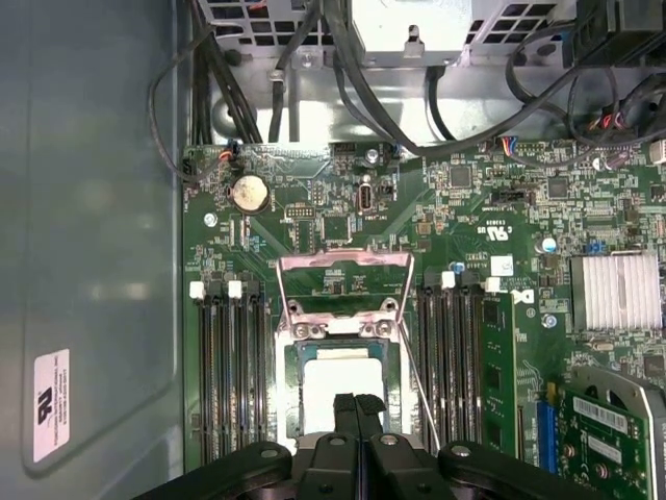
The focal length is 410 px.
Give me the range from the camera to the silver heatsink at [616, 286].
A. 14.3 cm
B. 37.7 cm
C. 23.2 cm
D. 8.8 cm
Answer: C.
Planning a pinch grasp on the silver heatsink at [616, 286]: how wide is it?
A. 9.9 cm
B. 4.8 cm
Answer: B.
